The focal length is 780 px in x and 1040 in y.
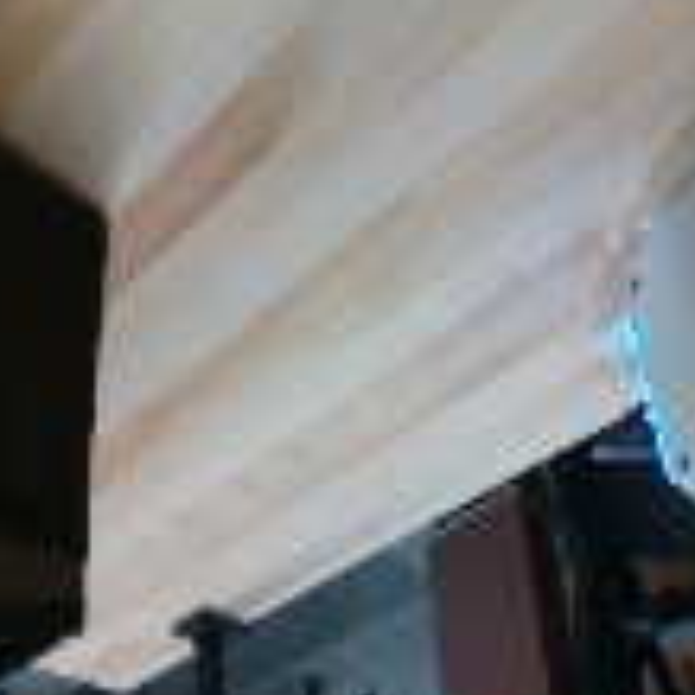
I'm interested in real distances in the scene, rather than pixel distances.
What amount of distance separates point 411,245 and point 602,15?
13.4 centimetres

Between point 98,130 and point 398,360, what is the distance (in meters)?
0.213

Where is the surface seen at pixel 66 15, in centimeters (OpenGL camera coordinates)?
(-12.0, 10.6, -33.8)

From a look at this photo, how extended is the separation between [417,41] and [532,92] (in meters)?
0.061

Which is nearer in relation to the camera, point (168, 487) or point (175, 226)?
point (175, 226)

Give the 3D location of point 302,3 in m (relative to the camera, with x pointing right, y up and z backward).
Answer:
(-0.019, 0.111, -0.338)

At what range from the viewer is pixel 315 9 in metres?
0.341

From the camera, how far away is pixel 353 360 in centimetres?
49.9

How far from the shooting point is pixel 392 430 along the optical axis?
55.2cm

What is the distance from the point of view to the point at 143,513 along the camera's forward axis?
24.00 inches

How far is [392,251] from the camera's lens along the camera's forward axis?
1.439 feet

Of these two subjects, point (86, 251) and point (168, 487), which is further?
point (168, 487)

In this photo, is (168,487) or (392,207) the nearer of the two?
(392,207)

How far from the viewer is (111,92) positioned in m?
0.364

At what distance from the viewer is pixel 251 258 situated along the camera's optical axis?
43.6 cm

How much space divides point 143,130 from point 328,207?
9.8 cm

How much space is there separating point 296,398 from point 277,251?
0.110m

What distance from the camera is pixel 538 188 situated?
1.359ft

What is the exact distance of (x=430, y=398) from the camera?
0.531 metres

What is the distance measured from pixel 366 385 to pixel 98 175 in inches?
7.96

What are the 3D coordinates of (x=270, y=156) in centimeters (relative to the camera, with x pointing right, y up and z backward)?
(-3.8, 7.2, -39.1)
